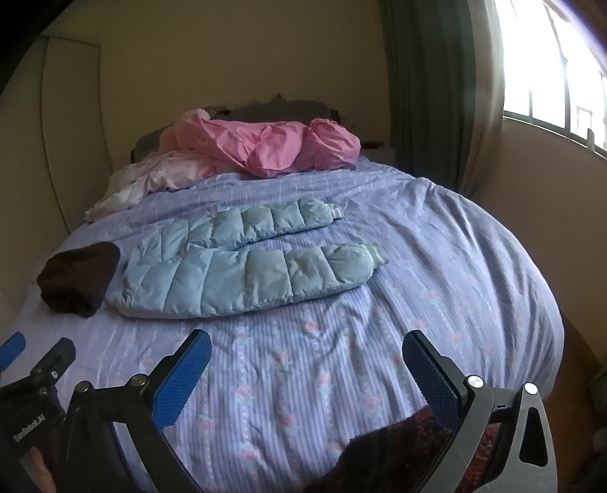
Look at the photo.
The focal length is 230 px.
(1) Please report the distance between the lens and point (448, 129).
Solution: It's roughly 1258 mm from the lens.
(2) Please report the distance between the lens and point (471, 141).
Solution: It's roughly 1033 mm from the lens.
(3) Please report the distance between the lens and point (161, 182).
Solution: It's roughly 798 mm from the lens.
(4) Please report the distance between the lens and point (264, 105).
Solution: It's roughly 1714 mm from the lens.
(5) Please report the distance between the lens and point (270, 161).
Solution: It's roughly 807 mm from the lens.
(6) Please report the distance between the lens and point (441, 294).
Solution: It's roughly 352 mm from the lens.
